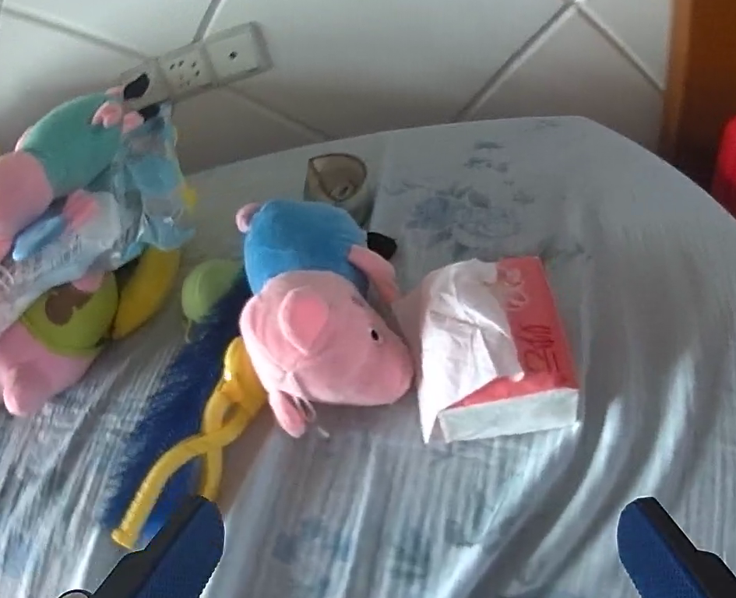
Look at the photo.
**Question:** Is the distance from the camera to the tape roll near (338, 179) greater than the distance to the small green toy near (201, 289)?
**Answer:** Yes

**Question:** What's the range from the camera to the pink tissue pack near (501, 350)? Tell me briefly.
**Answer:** 26.4 cm.

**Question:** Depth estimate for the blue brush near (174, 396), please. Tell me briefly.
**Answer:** Estimated at 35.4 cm.

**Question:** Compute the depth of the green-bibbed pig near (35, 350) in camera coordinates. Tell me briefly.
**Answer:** Close to 37.7 cm.

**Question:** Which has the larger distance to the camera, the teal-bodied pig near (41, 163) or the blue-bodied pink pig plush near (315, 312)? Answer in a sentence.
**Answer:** The teal-bodied pig sits farther back.

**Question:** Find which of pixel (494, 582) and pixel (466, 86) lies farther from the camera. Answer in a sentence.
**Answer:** Pixel (466, 86) is further.

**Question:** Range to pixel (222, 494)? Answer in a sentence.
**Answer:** Pixel (222, 494) sits about 31.4 cm away.

